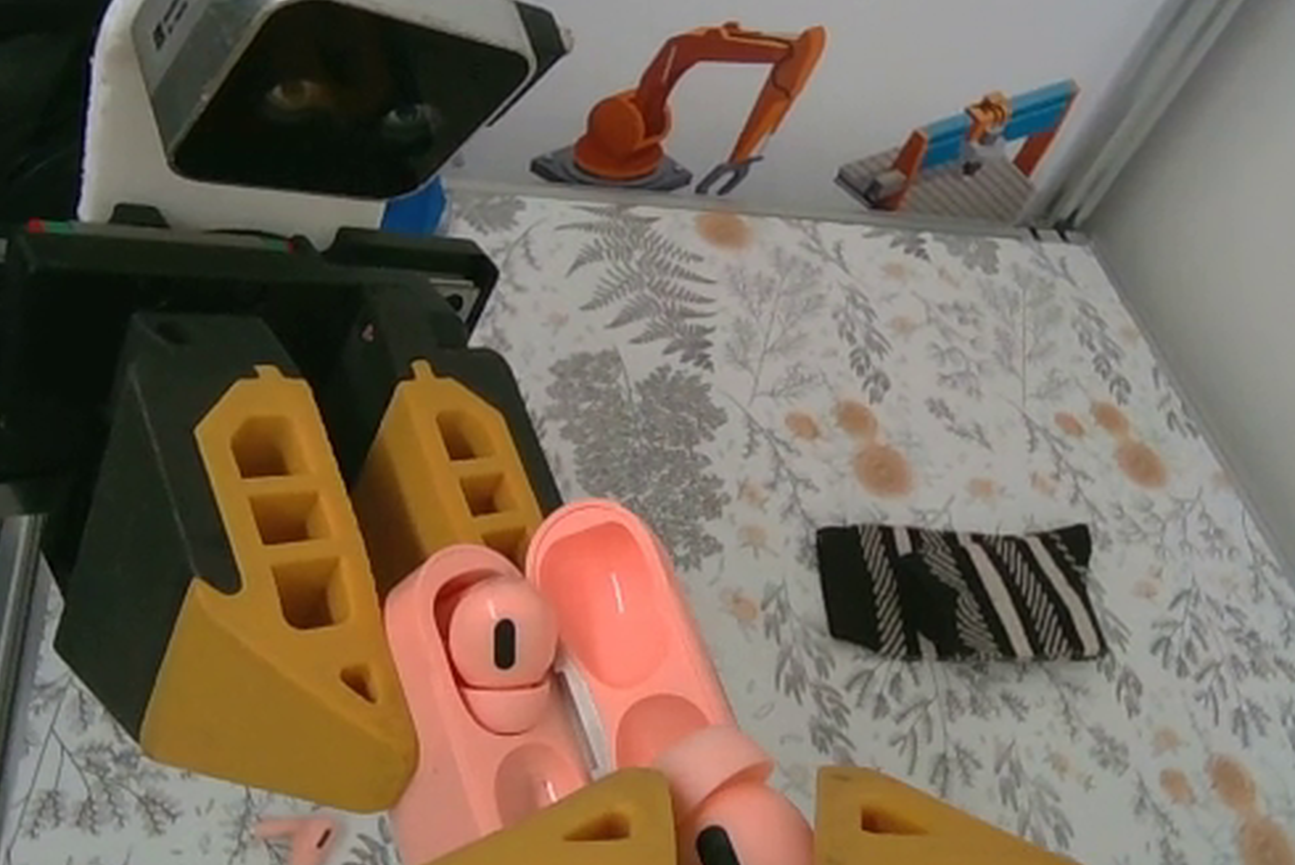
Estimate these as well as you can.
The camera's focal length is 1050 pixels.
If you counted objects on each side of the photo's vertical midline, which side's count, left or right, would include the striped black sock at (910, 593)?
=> right
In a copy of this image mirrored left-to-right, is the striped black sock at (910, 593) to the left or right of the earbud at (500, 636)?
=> left
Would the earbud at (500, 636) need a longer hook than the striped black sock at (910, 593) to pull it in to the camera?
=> no
